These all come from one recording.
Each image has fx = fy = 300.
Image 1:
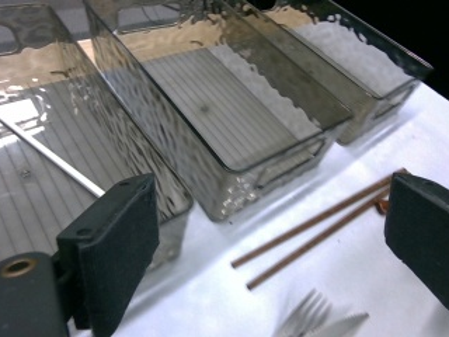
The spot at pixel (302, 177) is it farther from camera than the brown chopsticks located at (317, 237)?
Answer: yep
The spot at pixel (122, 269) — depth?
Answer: roughly 7.5 centimeters
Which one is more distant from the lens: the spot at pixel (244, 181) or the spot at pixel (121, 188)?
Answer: the spot at pixel (244, 181)
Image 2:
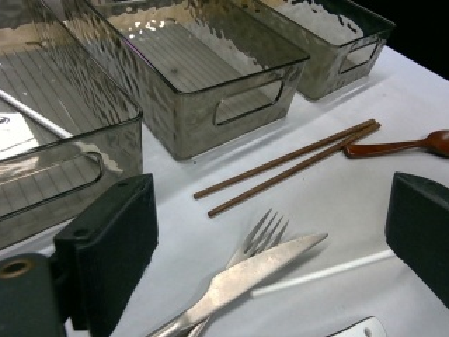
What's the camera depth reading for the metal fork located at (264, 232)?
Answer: roughly 23.5 centimeters
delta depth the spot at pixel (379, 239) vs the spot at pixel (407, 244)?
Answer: roughly 17.6 centimeters
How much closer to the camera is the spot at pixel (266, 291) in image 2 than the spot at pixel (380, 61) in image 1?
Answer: 21.3 centimeters
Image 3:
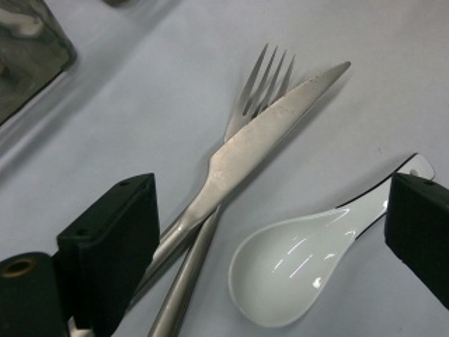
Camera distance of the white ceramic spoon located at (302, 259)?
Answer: roughly 14.3 centimeters
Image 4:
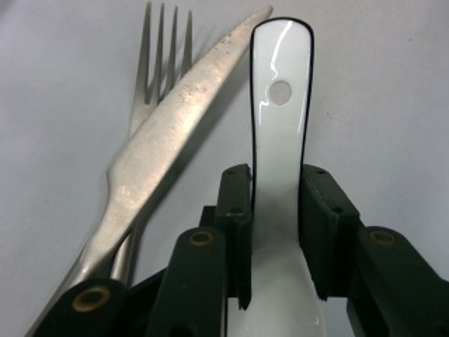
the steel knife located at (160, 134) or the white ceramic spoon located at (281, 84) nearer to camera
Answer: the white ceramic spoon
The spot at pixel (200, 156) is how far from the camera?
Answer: roughly 13.5 centimeters
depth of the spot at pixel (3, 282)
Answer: roughly 12.7 centimeters
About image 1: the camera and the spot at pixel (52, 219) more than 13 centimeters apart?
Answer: yep
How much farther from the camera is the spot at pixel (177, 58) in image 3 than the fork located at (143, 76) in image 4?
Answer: 4.4 centimeters
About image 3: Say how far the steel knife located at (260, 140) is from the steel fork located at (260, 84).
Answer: roughly 4.1 centimeters
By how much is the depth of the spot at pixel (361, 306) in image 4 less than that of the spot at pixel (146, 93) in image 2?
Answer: 20.8 centimeters
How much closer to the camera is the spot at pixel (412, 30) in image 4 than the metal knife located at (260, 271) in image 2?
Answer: 6.9 centimeters
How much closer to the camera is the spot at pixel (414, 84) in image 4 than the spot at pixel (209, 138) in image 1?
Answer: 18.9 centimeters
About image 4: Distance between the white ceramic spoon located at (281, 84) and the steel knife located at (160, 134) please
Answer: roughly 5.7 centimeters
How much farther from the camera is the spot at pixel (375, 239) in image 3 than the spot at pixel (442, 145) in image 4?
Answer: 2.1 centimeters
